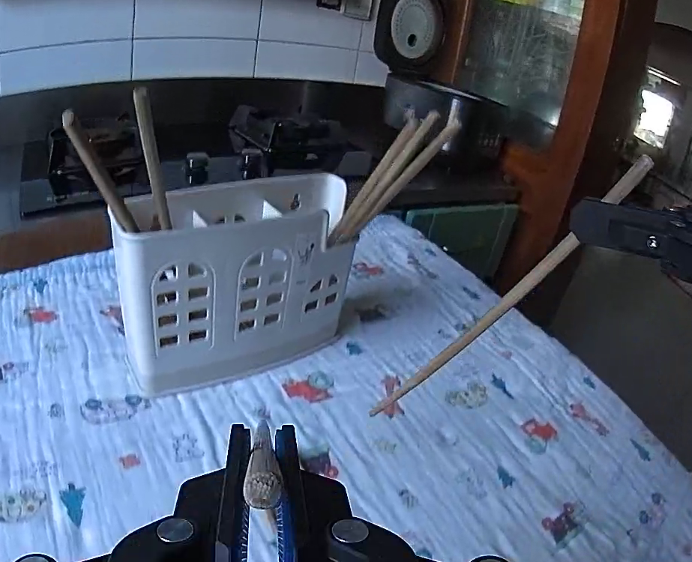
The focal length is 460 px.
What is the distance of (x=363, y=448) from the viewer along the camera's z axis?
330mm

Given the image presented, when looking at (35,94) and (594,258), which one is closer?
(35,94)

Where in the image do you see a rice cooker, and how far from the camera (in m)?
(417, 64), 1.214 m

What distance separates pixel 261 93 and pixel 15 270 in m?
0.893

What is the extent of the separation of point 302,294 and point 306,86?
3.382 ft

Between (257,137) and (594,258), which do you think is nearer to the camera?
(257,137)

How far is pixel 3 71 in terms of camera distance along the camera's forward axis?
0.759 meters

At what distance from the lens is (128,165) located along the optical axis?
769 millimetres

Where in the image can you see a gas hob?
(200, 153)

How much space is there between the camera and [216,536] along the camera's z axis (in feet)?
0.248

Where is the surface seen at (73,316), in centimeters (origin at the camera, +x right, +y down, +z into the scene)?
(-26.0, 3.1, 38.8)

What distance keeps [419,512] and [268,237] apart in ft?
0.717

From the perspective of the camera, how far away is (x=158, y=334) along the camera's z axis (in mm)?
306

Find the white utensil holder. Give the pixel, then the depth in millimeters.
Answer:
(234, 288), 322 millimeters

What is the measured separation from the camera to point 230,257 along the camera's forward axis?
0.304 metres

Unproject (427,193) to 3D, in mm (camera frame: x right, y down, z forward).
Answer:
(175, -184, 957)

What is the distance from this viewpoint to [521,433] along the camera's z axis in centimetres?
37.7

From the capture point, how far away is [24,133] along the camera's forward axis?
844mm

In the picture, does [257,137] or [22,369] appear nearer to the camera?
[22,369]

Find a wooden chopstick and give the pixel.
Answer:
(262, 476)

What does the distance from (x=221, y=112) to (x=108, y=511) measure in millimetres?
1079
